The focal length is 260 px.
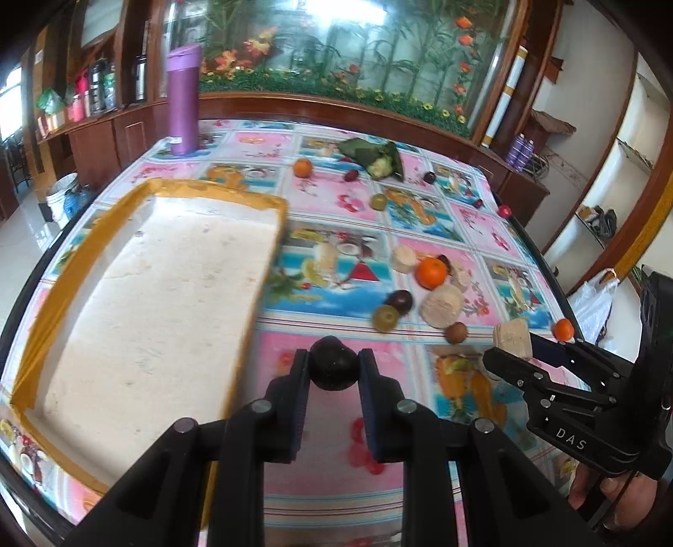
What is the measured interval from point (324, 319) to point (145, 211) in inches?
9.68

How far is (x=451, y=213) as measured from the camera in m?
0.41

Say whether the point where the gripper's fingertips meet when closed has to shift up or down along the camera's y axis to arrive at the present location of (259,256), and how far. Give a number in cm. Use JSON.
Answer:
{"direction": "up", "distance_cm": 6.8}

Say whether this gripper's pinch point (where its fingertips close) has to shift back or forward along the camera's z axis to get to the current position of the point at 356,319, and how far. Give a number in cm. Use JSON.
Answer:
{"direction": "forward", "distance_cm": 9.8}

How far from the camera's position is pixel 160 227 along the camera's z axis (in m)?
0.24

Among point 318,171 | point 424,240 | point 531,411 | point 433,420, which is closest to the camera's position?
point 433,420

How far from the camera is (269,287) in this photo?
231mm

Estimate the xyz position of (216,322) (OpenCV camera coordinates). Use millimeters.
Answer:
(-94, 27, 194)

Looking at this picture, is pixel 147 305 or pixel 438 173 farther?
pixel 438 173

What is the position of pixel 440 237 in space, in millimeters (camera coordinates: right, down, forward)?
(155, -76, 344)

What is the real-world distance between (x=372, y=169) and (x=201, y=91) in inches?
46.26

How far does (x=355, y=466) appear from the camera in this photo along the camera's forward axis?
0.15 m

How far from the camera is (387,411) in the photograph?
0.250 ft

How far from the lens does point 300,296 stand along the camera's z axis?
231 mm

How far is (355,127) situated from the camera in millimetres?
1096

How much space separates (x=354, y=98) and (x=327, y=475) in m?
1.38

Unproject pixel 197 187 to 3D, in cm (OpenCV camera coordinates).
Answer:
(-15.3, -11.5, 24.7)

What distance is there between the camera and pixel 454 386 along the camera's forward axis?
0.20 m

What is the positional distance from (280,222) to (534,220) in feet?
5.86

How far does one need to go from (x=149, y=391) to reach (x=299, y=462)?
4.73 inches

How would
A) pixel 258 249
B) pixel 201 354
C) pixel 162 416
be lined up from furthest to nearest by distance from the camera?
pixel 258 249 > pixel 201 354 > pixel 162 416

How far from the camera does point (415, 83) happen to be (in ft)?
3.20

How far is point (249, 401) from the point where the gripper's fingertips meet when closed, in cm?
8.0

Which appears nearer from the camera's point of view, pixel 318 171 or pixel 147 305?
pixel 147 305

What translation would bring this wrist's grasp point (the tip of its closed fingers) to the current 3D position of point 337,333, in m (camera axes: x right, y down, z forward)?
(0.005, 0.001, 0.085)

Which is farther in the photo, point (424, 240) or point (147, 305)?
point (424, 240)

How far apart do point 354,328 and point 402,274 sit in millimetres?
95
